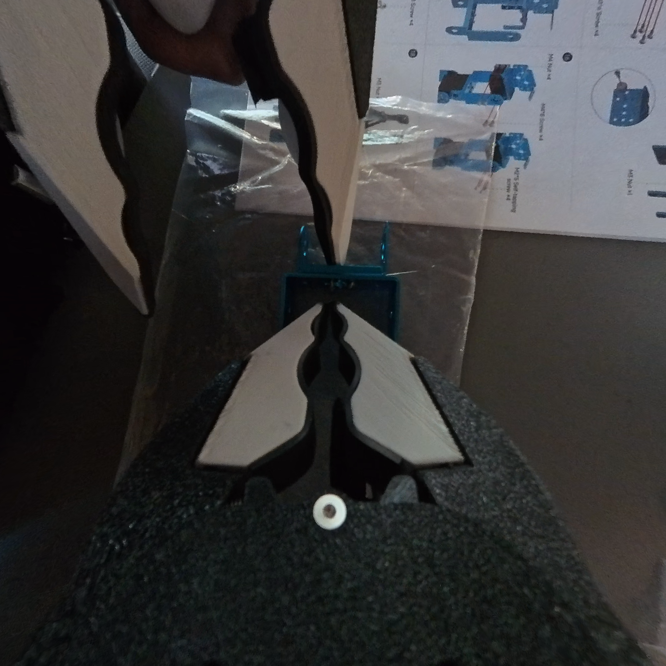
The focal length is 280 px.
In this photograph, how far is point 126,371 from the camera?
0.16 m

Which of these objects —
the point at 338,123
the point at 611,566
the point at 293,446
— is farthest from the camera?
the point at 611,566

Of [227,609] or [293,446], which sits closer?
[227,609]

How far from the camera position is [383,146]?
0.527 feet

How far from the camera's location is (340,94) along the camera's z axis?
0.312 feet

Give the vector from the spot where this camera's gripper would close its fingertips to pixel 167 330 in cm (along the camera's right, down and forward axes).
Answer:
(-9.4, 1.4, 0.8)

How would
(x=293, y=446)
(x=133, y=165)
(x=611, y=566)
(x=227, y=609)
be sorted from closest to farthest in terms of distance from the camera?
(x=227, y=609), (x=293, y=446), (x=611, y=566), (x=133, y=165)

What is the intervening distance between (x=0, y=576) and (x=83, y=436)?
88 millimetres

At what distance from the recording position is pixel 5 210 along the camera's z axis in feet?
0.43

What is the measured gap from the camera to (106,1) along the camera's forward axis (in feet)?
0.23

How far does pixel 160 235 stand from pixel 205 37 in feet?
0.32

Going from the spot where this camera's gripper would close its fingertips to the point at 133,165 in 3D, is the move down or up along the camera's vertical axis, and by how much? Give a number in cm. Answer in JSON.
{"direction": "up", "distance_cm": 8.5}

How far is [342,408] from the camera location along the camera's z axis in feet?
0.50

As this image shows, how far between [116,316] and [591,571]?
0.29 metres

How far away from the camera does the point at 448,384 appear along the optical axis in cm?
8.5

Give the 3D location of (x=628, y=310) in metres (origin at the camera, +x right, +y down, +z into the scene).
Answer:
(0.156, -0.012, 0.148)

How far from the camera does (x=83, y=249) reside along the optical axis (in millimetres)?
166

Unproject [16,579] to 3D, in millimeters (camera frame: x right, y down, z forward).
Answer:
(-175, 136, 154)

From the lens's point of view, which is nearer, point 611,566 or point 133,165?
point 611,566

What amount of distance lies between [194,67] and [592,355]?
231 millimetres

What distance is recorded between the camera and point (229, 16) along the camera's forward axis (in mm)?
101

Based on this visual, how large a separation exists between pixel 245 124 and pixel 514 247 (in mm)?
171

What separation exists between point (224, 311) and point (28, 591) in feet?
0.61

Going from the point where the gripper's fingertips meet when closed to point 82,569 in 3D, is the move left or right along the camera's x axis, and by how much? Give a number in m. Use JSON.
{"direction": "left", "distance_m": 0.042}

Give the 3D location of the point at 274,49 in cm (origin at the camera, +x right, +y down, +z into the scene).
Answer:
(-1.7, -8.4, 8.2)

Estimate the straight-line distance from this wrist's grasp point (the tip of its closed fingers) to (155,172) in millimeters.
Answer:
133

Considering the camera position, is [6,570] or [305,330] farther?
[6,570]
